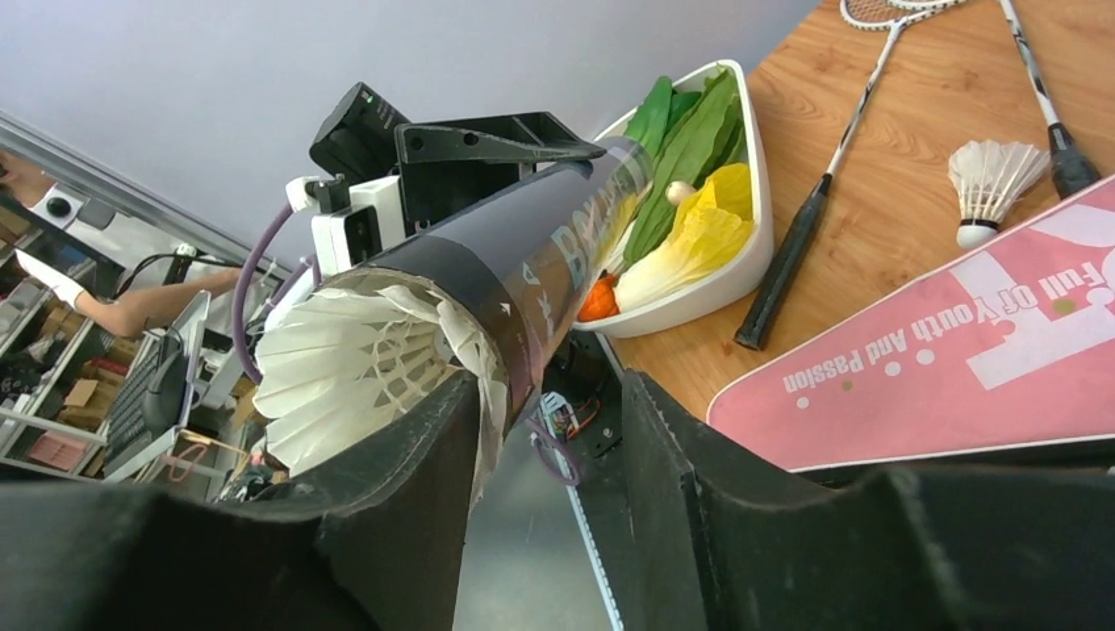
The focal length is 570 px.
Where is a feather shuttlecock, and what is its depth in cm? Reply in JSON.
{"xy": [997, 170], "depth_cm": 44.3}
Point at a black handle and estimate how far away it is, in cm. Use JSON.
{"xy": [776, 283], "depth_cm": 57.4}
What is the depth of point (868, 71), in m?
0.642
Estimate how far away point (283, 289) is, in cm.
63.7
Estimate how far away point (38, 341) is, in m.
3.560
